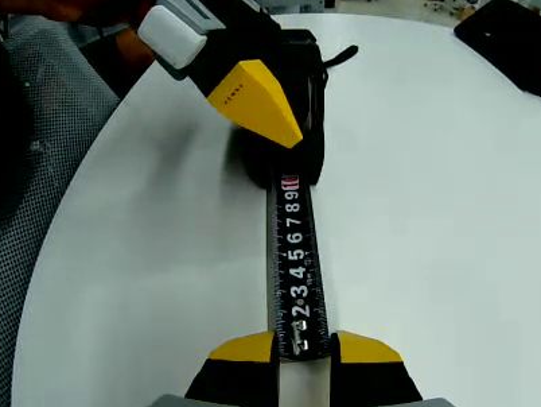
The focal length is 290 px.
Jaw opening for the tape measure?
24 mm
